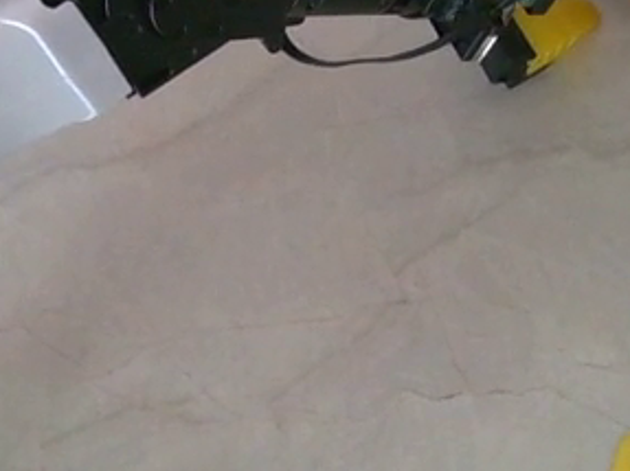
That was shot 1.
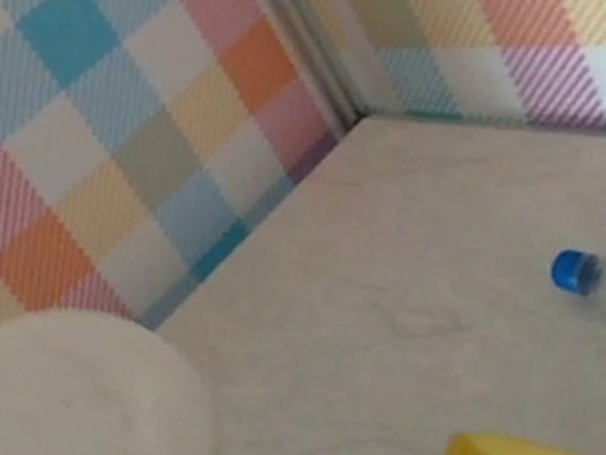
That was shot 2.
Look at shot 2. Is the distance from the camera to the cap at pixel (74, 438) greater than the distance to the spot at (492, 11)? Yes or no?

No.

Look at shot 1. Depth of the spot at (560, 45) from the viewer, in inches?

17.0 inches.

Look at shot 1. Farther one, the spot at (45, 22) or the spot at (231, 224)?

The spot at (231, 224).

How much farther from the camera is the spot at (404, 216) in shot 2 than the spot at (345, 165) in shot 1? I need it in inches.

14.2 inches.

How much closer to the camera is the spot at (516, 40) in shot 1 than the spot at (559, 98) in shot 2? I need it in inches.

17.2 inches.

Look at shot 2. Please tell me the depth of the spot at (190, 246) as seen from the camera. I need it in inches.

39.1 inches.

